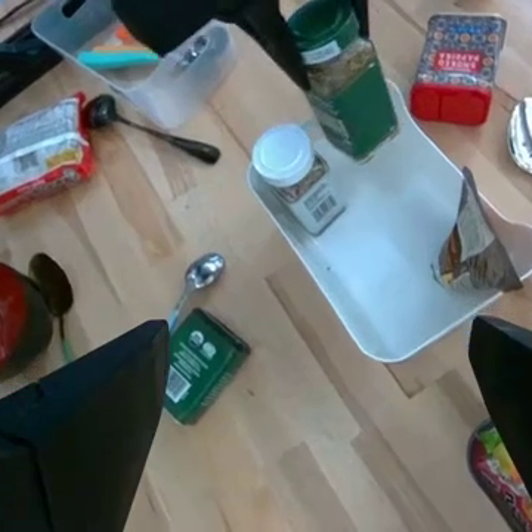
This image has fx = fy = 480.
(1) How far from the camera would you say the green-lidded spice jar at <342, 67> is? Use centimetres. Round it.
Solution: 29 centimetres
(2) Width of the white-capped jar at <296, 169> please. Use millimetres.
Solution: 42 millimetres
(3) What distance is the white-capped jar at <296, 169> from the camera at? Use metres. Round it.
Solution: 0.34 metres
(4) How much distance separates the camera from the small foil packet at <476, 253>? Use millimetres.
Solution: 323 millimetres
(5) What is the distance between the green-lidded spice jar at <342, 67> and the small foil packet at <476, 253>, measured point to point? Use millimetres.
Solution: 150 millimetres
